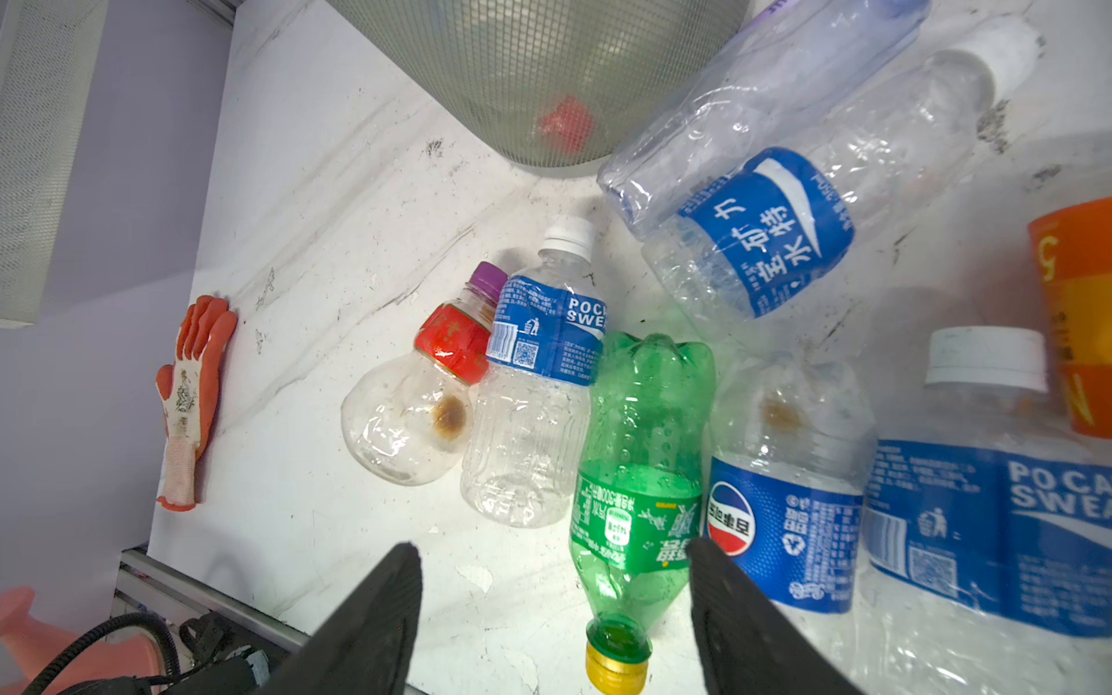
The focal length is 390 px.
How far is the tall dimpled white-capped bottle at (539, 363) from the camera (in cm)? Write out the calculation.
Physical span ≈ 16.2 cm
Endpoints: (510, 525), (567, 217)
Span in pixels = √((567 - 510)² + (525 - 217)²) = 313 px
Depth = focal length × physical span / span in pixels = 390 × 16.2 / 313 = 20.2 cm
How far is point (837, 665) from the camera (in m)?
0.143
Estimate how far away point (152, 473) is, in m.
0.513
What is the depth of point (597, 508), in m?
0.180
